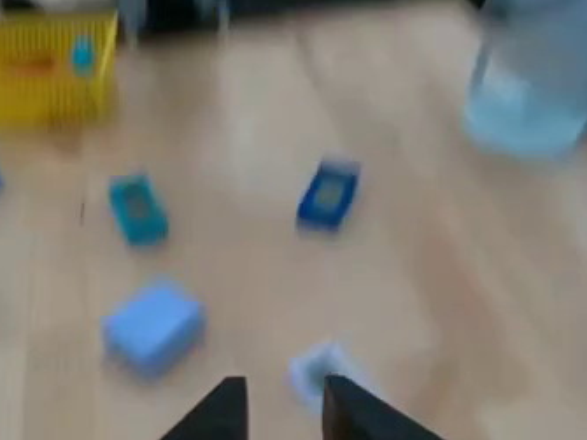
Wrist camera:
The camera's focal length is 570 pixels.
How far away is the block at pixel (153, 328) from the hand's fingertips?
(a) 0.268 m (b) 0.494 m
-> a
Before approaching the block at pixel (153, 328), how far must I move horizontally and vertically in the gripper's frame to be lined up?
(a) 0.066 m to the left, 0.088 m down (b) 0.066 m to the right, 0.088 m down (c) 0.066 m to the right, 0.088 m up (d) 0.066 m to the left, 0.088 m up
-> a
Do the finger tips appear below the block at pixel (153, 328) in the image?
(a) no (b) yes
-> b
